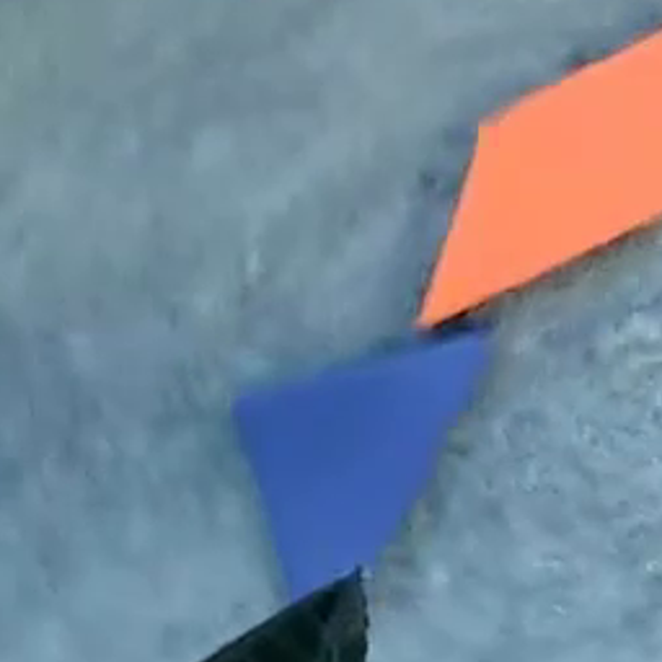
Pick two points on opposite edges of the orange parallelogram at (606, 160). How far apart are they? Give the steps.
Real span ~ 2.5 cm
Endpoints: (565, 77), (639, 225)
Apparent span = sqrt((639 - 565)**2 + (225 - 77)**2) = 165 px
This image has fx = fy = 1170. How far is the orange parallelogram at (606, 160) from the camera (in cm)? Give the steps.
Distance = focal length * real span / apparent span = 1170 * 2.5 / 165 = 17.7 cm
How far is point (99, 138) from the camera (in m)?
0.20
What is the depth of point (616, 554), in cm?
19.9
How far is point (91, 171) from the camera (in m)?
0.20
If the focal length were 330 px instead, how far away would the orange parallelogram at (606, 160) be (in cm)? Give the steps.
Distance = focal length * real span / apparent span = 330 * 2.5 / 165 = 5.0 cm
